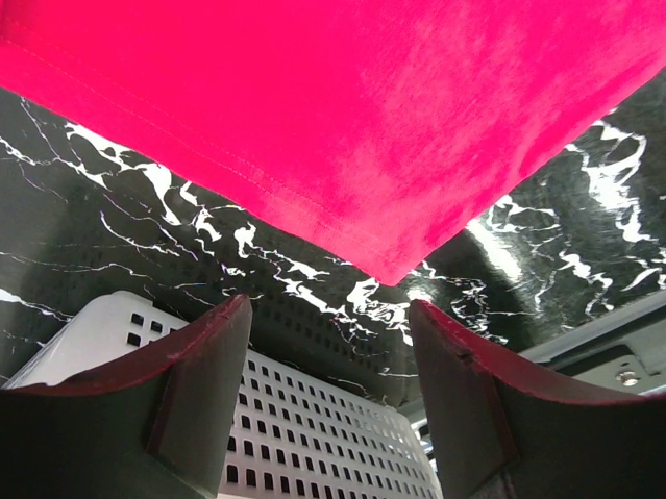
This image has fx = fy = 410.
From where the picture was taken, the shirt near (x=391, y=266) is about 22 centimetres away.
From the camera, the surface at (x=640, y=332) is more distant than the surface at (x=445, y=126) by 14 centimetres.
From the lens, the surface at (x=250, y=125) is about 16 centimetres away.
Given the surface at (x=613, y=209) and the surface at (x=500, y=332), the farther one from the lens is the surface at (x=500, y=332).
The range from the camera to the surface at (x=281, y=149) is 17 centimetres.
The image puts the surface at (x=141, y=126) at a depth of 15 centimetres.
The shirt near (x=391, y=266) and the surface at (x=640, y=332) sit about 23 centimetres from each other.
